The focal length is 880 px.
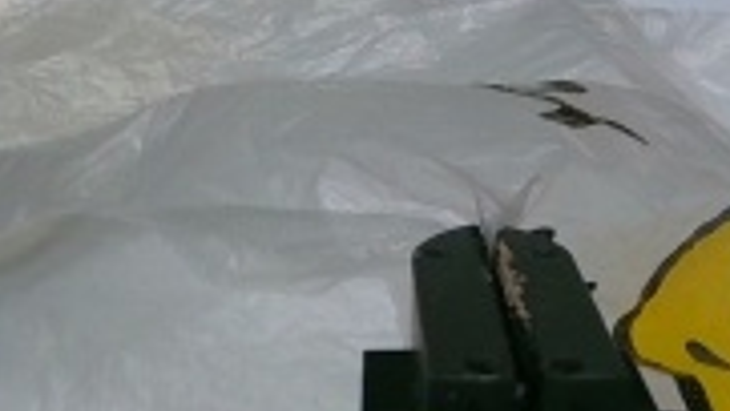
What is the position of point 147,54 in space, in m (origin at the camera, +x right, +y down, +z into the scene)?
(-0.062, -0.043, 0.255)

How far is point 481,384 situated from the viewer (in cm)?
7.7

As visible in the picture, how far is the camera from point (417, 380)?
85 millimetres

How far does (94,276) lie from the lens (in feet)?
1.00

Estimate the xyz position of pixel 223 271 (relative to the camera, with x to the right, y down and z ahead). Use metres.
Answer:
(-0.047, 0.022, 0.293)

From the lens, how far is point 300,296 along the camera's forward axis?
0.929 feet

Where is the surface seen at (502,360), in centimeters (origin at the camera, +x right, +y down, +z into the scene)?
(1.3, 1.4, 7.9)

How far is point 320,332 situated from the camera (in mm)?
275

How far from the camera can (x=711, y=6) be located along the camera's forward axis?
32.3cm

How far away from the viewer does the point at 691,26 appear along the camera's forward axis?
0.32 m

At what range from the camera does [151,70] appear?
0.26 meters

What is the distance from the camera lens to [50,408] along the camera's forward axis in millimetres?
281
